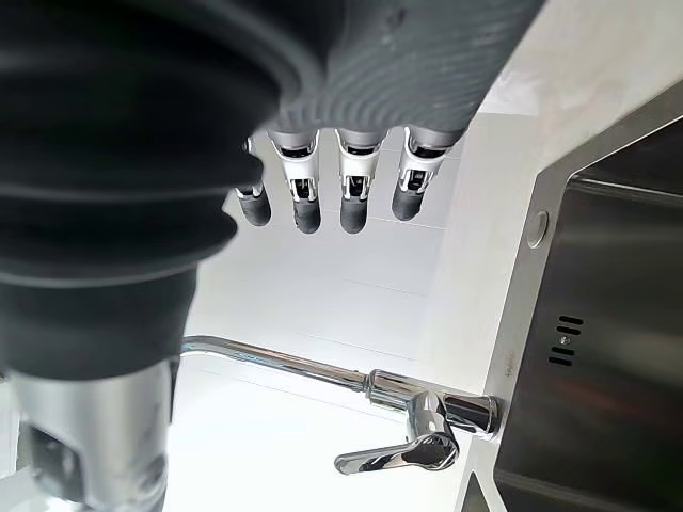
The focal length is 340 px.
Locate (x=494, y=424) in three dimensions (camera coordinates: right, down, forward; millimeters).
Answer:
(166, 143, 323)

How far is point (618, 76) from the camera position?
244mm

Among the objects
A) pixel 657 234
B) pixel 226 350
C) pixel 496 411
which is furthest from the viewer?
pixel 226 350

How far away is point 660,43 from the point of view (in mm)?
197

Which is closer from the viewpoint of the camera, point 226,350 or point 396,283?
point 226,350

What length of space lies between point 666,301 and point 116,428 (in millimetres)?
378

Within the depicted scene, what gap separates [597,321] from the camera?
28.3 centimetres

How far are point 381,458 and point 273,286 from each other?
3.515ft

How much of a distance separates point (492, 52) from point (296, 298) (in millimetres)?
1265

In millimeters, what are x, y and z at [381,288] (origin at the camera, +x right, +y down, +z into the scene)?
(215, 50, 1197)

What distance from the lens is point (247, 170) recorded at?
67mm

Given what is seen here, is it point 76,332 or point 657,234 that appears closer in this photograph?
point 76,332

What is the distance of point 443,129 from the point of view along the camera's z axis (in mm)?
96

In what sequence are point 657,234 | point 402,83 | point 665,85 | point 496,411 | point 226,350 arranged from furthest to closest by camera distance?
point 226,350, point 496,411, point 657,234, point 665,85, point 402,83

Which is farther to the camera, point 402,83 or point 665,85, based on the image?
point 665,85

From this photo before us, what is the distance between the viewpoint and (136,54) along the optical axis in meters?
0.04

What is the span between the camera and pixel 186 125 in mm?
51

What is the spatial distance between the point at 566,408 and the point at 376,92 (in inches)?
13.17

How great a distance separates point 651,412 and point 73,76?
40.5cm

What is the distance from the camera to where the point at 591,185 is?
27.8 centimetres

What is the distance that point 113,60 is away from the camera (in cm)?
4.3

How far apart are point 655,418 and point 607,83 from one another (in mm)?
273

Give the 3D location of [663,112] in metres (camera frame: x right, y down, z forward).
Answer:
(0.189, -0.090, 0.180)
